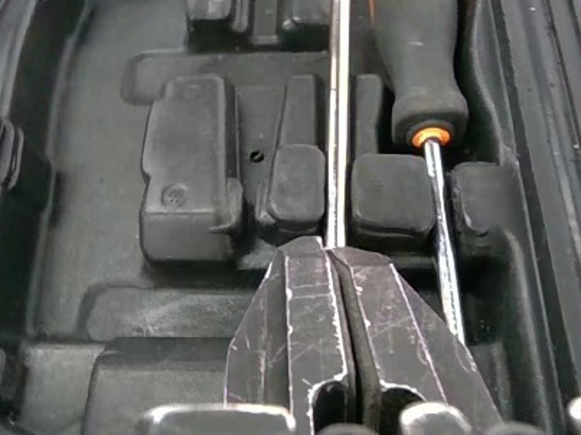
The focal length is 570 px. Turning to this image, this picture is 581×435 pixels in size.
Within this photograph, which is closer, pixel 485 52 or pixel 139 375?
pixel 139 375

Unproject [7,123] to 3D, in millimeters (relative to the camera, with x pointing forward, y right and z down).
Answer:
(135, -67, -23)

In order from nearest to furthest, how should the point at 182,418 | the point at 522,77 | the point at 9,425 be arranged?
the point at 182,418, the point at 9,425, the point at 522,77

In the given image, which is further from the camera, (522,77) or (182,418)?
(522,77)

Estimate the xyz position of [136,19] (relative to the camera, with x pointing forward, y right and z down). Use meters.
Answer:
(0.167, -0.045, -0.058)

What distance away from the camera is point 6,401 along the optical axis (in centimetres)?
10.8

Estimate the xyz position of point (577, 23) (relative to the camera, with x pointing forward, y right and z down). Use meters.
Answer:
(0.132, 0.066, -0.045)

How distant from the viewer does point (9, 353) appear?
11.3 centimetres

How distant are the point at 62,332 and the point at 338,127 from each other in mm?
76

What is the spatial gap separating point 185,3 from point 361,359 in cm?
13.6

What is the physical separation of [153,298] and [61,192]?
0.126 feet

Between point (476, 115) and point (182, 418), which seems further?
point (476, 115)

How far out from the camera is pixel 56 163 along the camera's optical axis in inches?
5.70

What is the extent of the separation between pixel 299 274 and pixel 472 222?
50mm

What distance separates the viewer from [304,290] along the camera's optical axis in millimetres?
77

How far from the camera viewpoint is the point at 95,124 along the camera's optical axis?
150 millimetres

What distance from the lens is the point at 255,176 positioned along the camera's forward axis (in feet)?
0.43

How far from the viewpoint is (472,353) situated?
0.11 m

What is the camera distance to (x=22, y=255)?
5.10 inches

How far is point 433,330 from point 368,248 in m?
0.05

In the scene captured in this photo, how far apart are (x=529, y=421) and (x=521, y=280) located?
0.03 m

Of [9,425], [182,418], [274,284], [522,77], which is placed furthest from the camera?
[522,77]

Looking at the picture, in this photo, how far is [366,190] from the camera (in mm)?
121
